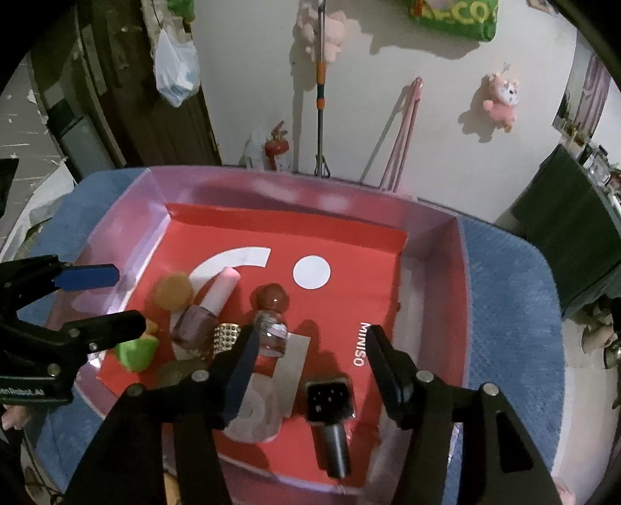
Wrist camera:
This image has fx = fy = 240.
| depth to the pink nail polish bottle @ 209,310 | 16.8cm |
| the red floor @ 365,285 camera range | 19.9cm |
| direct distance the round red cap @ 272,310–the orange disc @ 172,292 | 9.6cm |
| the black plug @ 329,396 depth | 13.7cm |
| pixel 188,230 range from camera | 23.9cm |
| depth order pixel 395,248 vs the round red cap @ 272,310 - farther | pixel 395,248 |
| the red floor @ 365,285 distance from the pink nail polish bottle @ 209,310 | 12.9cm |
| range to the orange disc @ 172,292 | 18.5cm |
